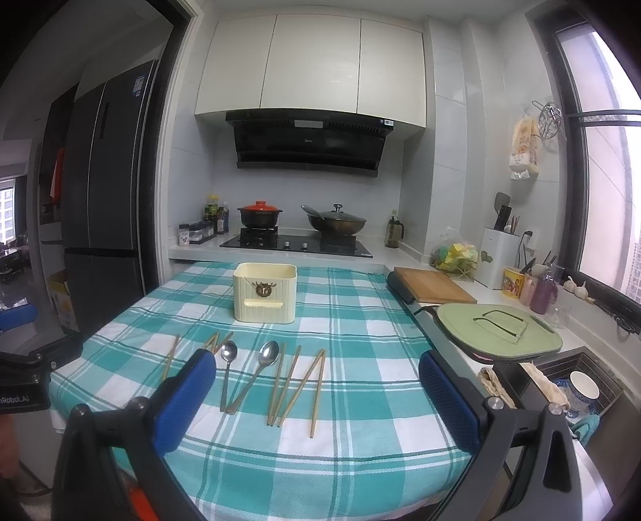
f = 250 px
Can you estimate how far point [173, 156] is from point [329, 100]? Give it in m. Answer: Somewhere around 0.824 meters.
What distance is point [188, 204] from the camera at? Give it in m. Answer: Approximately 1.206 meters.
what is distance of point [360, 288] to the camera
Give it in m. Answer: 0.923 meters from the camera.
Which one is less deep in the scene, point [173, 156] or point [206, 218]? Answer: Point [173, 156] is closer.
which one is more distant point [336, 312] or point [297, 72] Answer: Point [297, 72], by depth.
Depth to point [329, 100], please. Give it in m. Answer: About 1.016 meters from the camera.
how far is it point [188, 204] to point [360, 288]
Give it in m. Answer: Roughly 1.028 meters in a straight line.
